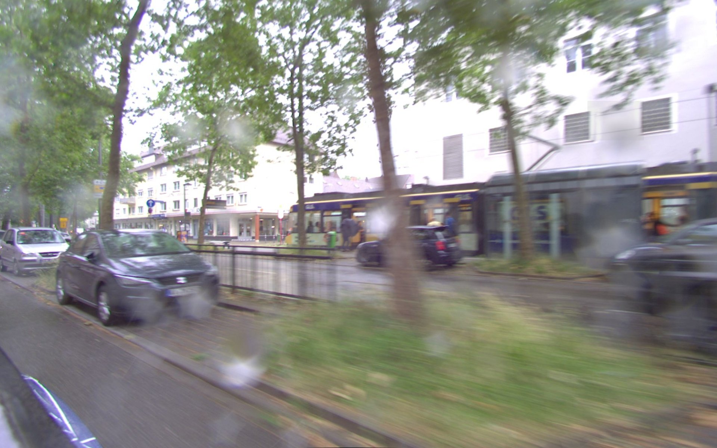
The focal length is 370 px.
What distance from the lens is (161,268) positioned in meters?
5.72

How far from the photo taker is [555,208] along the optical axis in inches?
513

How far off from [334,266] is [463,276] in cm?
522

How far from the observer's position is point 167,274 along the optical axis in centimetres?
566

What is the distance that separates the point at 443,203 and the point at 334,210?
612 centimetres

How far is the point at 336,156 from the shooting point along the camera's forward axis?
59.3 feet

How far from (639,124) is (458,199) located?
10.5 metres

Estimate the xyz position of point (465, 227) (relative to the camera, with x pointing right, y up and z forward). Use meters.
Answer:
(4.55, -0.19, 15.09)

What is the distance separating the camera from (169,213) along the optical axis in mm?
56208

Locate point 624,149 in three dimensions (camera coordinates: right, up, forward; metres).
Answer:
(13.28, 3.49, 18.19)

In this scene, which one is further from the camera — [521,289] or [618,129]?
[618,129]

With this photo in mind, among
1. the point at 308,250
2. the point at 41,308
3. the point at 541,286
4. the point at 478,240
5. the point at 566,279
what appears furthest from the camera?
the point at 308,250

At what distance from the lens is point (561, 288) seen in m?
9.19

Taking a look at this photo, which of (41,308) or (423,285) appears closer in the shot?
(41,308)

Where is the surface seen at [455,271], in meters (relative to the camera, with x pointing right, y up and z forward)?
(3.21, -1.48, 11.62)

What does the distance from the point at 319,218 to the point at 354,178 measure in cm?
5249

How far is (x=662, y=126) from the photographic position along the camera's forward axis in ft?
57.1

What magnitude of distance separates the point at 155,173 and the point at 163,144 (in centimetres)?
4364

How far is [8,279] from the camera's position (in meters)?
11.6

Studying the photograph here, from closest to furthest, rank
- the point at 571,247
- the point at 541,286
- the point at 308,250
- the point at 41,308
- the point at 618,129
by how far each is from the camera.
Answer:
the point at 41,308
the point at 541,286
the point at 571,247
the point at 308,250
the point at 618,129

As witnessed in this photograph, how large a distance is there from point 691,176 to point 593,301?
4.64 metres

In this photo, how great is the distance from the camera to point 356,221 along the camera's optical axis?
18.3m

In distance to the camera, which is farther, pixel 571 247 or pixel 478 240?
pixel 478 240
